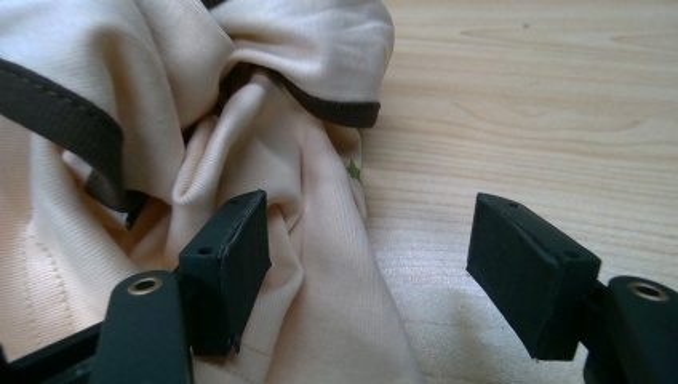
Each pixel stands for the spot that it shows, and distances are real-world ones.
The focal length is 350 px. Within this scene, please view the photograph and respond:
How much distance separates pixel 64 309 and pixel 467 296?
11.9 cm

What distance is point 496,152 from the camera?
154 millimetres

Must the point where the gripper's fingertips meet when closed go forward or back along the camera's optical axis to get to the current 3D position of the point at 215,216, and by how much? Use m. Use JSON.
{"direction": "back", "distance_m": 0.034}

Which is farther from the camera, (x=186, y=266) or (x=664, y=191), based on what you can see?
(x=664, y=191)

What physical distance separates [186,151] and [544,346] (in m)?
0.09

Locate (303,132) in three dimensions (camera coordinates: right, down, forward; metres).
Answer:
(-0.012, -0.022, 0.126)

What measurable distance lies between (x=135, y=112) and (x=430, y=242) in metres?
0.11

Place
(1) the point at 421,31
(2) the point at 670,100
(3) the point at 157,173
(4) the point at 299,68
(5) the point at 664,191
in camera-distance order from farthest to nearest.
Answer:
(1) the point at 421,31
(2) the point at 670,100
(5) the point at 664,191
(4) the point at 299,68
(3) the point at 157,173

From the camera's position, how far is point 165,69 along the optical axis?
0.08 meters

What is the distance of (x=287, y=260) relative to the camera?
0.10 m

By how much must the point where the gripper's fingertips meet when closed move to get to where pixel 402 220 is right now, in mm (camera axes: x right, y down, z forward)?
(18, 3, 31)

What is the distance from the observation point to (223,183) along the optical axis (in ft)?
0.28

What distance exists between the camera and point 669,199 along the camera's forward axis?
0.428 ft

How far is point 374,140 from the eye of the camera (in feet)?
0.56

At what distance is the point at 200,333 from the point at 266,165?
5.8 centimetres

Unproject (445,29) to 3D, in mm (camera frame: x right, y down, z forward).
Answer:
(66, -100, 211)

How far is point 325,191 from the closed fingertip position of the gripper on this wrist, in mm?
20

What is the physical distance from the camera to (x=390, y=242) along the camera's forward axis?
0.455ft

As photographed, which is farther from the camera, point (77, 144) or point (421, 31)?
point (421, 31)

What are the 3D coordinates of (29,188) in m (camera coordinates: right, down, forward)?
(-0.073, -0.001, 0.081)

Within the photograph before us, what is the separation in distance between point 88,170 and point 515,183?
146mm

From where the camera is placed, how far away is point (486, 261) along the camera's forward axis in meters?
0.09

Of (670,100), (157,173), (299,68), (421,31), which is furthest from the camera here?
(421,31)

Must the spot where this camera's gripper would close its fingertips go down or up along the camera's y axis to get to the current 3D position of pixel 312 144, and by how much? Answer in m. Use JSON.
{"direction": "up", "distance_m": 0.026}

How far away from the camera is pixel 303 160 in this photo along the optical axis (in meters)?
0.13

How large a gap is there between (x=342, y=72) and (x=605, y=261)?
0.11m

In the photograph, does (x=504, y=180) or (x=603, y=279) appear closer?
(x=603, y=279)
